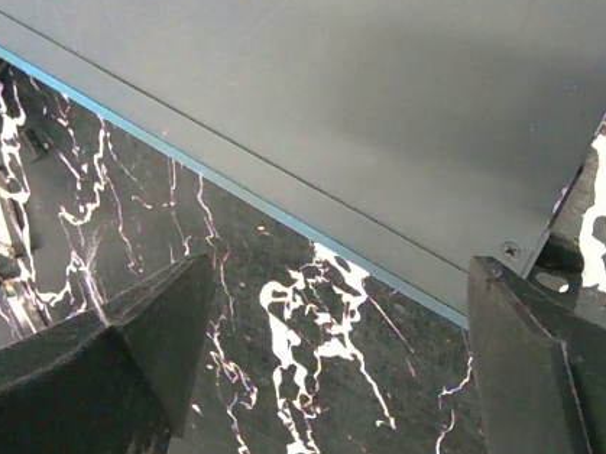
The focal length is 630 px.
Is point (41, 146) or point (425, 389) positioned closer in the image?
point (425, 389)

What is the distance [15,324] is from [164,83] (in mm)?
326

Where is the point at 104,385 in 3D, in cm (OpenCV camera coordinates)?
(-2.8, 2.2, 9.4)

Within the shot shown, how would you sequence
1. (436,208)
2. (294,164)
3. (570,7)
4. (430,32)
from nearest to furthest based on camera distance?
(570,7)
(430,32)
(436,208)
(294,164)

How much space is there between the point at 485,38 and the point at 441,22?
0.012 metres

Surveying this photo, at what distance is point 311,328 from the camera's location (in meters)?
0.303

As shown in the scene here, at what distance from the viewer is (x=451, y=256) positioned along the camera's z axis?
186 millimetres

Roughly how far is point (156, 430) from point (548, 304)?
7.3cm

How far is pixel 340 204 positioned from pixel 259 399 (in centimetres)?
18.6

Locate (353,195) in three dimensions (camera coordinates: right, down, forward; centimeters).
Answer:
(1.6, -1.0, 19.7)

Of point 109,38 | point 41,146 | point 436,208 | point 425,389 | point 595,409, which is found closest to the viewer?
point 595,409

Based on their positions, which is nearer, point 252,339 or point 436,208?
point 436,208

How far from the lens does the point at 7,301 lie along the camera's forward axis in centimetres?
46.9

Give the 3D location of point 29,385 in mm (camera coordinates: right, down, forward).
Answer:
(-32, 18, 77)

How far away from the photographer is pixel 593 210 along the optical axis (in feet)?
0.654

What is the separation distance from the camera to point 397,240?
195mm

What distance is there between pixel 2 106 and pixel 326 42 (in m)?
0.254

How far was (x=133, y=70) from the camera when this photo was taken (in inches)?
8.94

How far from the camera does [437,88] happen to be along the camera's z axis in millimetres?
165

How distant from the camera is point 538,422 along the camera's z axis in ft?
0.292

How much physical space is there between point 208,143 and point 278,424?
19.1 centimetres

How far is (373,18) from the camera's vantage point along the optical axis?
166 millimetres

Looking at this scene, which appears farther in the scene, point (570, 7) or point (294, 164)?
point (294, 164)
